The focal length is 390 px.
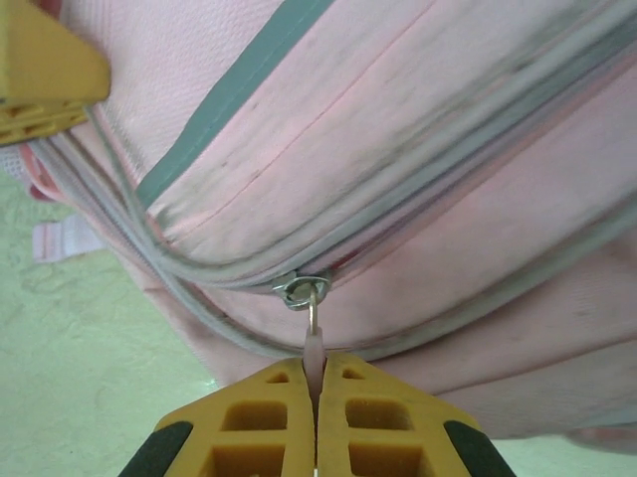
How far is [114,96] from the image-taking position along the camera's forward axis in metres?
0.139

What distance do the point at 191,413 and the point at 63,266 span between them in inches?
8.89

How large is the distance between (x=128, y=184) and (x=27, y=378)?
0.190 meters

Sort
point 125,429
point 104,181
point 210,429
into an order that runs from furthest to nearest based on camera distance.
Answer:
point 125,429
point 104,181
point 210,429

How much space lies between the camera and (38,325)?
0.807ft

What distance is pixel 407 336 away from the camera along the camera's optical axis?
115 mm

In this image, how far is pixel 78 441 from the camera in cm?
22.5

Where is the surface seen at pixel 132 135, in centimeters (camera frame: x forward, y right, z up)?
(13.7, -6.4, 3.5)

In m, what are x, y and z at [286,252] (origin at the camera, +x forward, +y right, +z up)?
(0.107, -0.008, -0.005)

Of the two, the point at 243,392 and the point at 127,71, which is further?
the point at 127,71

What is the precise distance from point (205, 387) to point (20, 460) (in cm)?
14.2

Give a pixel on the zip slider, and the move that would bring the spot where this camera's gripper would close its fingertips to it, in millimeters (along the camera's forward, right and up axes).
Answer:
(302, 290), offset (13, -5, 19)

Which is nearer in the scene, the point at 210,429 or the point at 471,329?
the point at 210,429

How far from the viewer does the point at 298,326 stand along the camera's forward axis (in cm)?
13.0

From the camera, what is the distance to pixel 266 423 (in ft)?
0.242

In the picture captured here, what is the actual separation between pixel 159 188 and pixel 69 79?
0.048 m

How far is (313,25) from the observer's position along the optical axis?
0.096 m

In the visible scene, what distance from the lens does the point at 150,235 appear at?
130 mm
